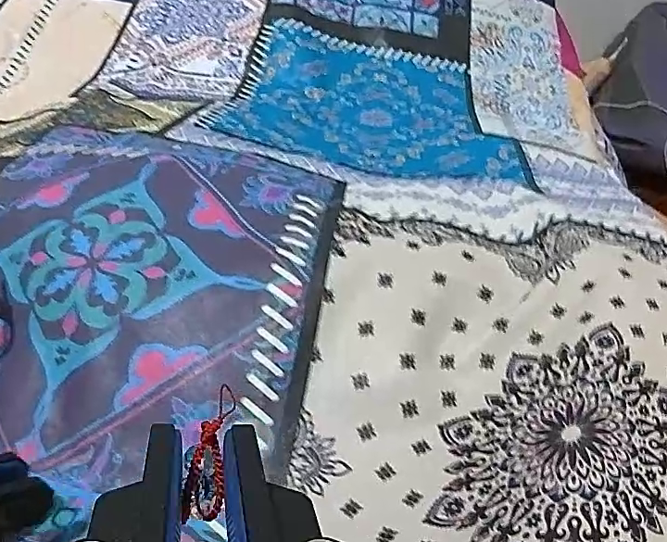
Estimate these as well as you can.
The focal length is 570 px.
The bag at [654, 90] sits 114.6 cm from the camera.
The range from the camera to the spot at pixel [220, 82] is 53.8 cm.
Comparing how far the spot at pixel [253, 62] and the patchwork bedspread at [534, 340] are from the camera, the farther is the spot at pixel [253, 62].
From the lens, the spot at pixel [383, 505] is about 19.3 cm away.
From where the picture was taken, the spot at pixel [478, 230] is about 30.3 cm away.
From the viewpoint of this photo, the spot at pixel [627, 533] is 14.5 cm away.
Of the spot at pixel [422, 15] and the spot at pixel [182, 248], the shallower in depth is the spot at pixel [182, 248].
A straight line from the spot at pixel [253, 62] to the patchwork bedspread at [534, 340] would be 43.2 cm long.
